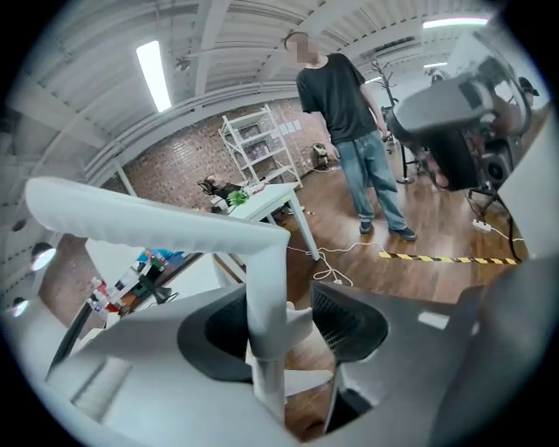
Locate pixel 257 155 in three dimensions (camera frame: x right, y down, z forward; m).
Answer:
(-0.458, -1.265, 2.502)

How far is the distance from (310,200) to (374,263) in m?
1.657

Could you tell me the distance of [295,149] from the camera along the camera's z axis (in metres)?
3.613

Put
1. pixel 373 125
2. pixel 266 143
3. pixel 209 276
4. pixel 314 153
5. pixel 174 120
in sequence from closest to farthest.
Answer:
pixel 209 276 → pixel 373 125 → pixel 174 120 → pixel 266 143 → pixel 314 153

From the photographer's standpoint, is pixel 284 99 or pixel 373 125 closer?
pixel 373 125

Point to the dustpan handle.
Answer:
[264,263]

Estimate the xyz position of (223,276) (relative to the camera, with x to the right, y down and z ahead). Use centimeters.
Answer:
(-23.5, 24.2, 49.5)

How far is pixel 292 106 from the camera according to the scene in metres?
3.287

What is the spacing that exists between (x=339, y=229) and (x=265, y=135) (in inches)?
100.12

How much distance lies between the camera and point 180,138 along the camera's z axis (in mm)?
2063

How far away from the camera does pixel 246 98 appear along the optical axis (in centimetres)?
253.6

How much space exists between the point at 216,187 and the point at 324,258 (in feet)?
4.896

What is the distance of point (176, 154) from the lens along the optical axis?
210.2 cm

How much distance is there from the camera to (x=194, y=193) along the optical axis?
245.0 centimetres

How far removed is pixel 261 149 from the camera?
2.578m

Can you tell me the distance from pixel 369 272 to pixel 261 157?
257.8 centimetres

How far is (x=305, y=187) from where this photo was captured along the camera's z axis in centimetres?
310.1

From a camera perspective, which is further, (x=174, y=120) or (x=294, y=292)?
(x=174, y=120)
